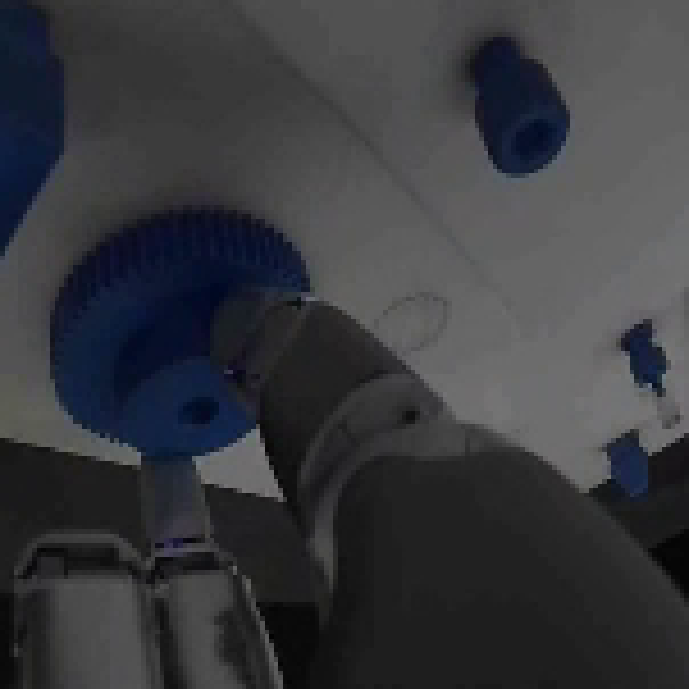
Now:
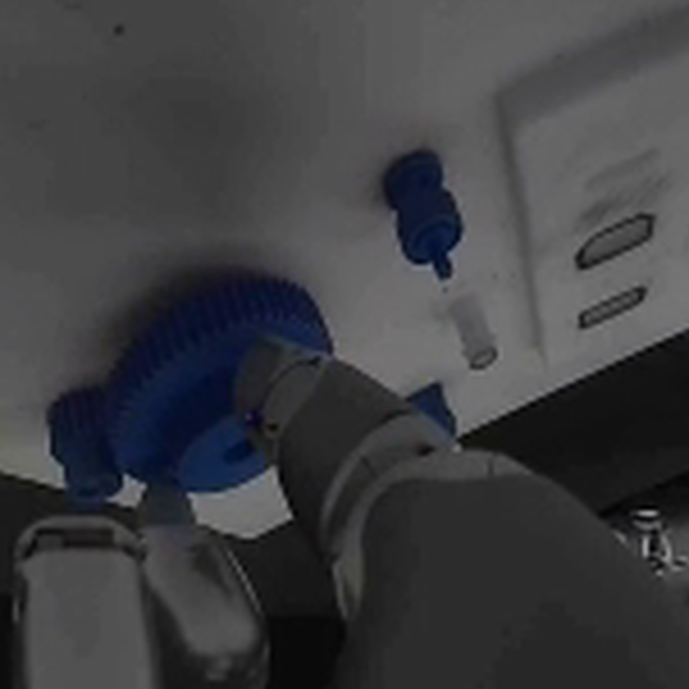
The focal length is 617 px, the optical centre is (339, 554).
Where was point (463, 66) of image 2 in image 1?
[669, 283]
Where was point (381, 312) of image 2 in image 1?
[608, 399]
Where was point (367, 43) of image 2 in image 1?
[624, 288]
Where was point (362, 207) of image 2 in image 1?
[608, 352]
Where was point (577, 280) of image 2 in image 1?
out of view
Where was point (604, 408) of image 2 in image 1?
out of view
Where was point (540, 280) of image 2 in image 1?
out of view
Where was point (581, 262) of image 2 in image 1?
out of view
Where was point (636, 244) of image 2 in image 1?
out of view
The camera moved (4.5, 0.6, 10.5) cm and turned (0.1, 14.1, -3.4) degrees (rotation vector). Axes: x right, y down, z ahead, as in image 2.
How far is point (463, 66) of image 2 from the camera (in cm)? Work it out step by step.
Same point in image 1: (669, 283)
Lens distortion: too large to triangulate
Estimated depth ≈ 10.2 cm
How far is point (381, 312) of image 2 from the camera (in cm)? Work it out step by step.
Same point in image 1: (608, 399)
Lens distortion: too large to triangulate
Estimated depth ≈ 17.2 cm
